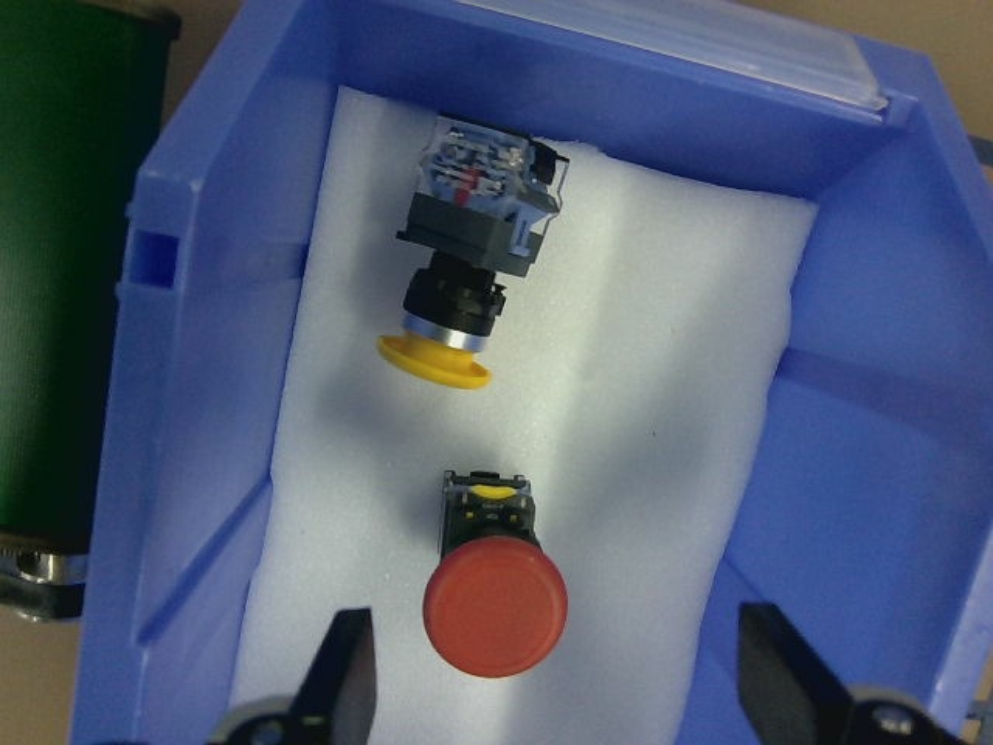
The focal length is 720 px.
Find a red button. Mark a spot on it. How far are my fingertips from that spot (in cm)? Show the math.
Where the fingertips would meet: at (552, 632), depth: about 16.0 cm
Red button: at (494, 598), depth: about 18.8 cm
Forward = object depth - fingertip depth = 18.8 - 16.0 = 2.8 cm
Right of the fingertips: about -1.3 cm
Down from the fingertips: about 0.1 cm
Distance = sqrt(forward^2 + right^2 + down^2) = sqrt(2.8^2 + (-1.3)^2 + 0.1^2) = 3.1 cm
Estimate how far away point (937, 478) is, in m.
0.182
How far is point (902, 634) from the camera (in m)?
0.184
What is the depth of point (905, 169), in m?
0.216
